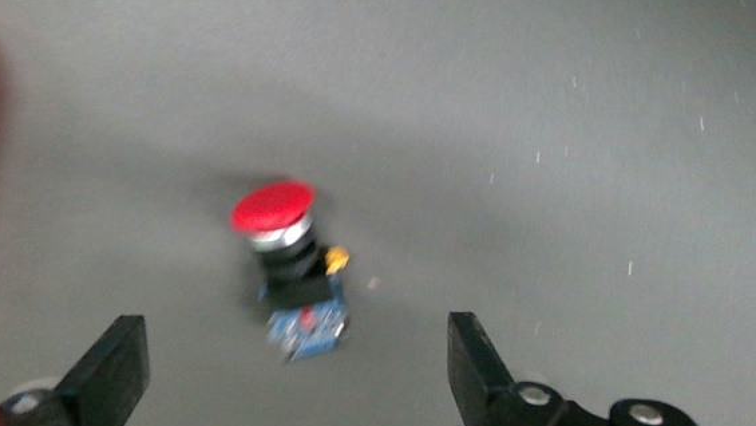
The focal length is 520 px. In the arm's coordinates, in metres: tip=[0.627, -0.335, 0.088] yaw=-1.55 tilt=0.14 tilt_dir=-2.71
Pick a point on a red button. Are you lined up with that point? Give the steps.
Red button: at (289, 267)
Going straight down, the gripper lands at: (299, 256)
Gap right in the picture ≈ -0.005 m
Gap up in the picture ≈ -0.005 m
Picture right, in the arm's axes = (cos(yaw), sin(yaw)) = (cos(-1.55), sin(-1.55)) = (0.021, -1.000)
Picture up, in the arm's axes = (-sin(yaw), cos(yaw)) = (1.000, 0.021)
Move = gap right · picture right + gap up · picture up = -0.005 · (0.021, -1.000) + (-0.005) · (1.000, 0.021) = (-0.005, 0.005) m
New position = tip + move = (0.627, -0.335) + (-0.005, 0.005) = (0.622, -0.330) m
Length of the move = √((-0.005)² + 0.005²) = 0.007 m
Lined up (within 0.02 m)? 0.007 < 0.02, so yes
